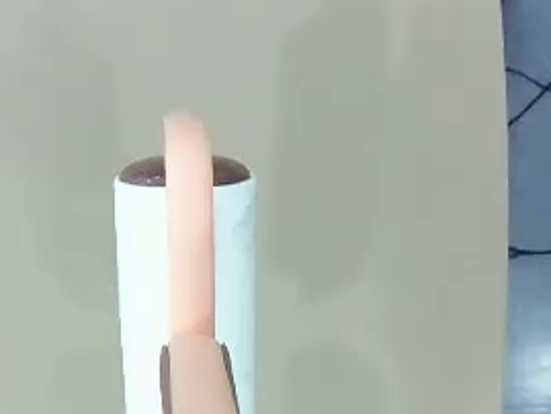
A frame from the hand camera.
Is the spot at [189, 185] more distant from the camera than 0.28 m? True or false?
False

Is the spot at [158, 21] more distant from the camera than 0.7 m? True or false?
False

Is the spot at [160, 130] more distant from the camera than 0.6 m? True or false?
False

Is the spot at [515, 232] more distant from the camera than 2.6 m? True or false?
False

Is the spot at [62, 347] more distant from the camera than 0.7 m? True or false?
False

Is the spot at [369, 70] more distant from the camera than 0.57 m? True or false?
False

